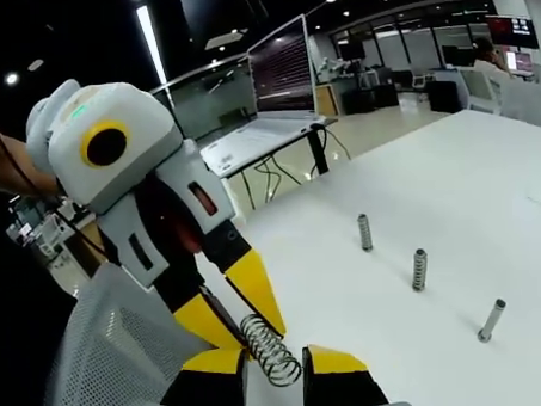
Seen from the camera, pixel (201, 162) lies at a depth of 152 mm.
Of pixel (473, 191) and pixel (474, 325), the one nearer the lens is pixel (474, 325).
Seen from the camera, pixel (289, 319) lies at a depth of 289 mm.
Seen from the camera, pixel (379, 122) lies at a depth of 3827 mm.
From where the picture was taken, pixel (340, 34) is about 4712 mm away.
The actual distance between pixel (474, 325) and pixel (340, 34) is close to 6246 mm.
